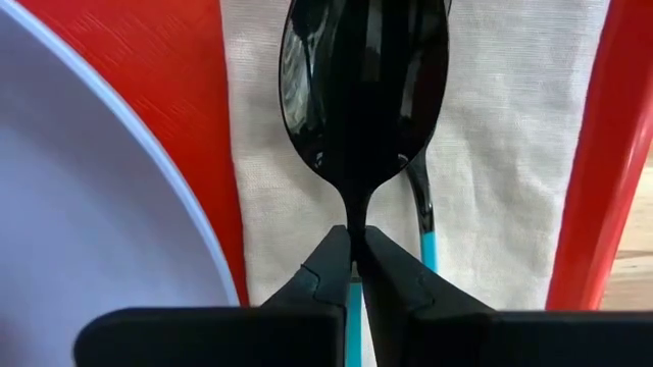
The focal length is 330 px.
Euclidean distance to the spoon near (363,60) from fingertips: 0.06 metres.
